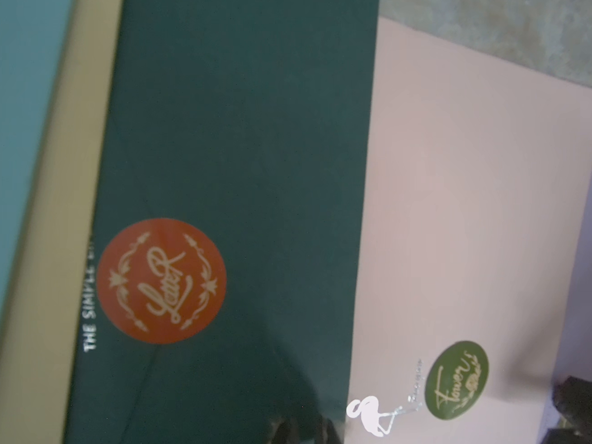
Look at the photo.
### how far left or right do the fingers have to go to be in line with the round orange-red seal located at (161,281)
Left 3.6 cm.

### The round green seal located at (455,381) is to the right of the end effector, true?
Yes.

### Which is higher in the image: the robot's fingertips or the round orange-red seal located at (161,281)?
The round orange-red seal located at (161,281).

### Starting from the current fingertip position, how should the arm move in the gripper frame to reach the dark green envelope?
Left 2.4 cm, then up 7.8 cm, then forward 1.7 cm.

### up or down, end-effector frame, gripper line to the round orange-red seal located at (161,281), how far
Up 4.9 cm.

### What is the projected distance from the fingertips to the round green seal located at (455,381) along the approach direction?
~2.1 cm.

